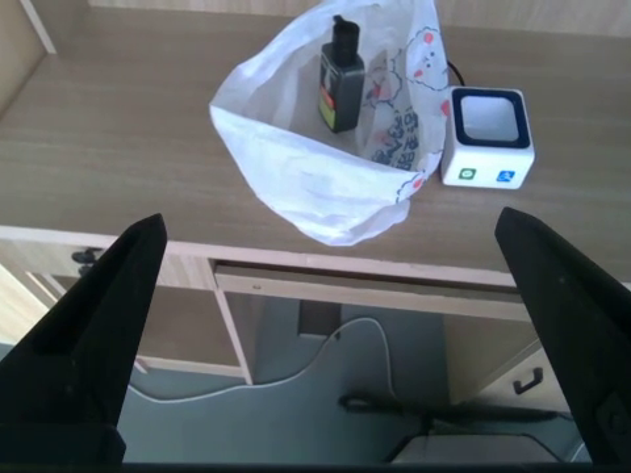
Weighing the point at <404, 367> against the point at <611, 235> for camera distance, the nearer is the point at <611, 235>.
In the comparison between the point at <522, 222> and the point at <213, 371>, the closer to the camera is the point at <522, 222>.
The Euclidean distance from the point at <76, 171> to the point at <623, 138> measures 724 millimeters.
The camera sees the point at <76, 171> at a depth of 531 millimeters.
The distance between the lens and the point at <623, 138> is 617 millimeters.
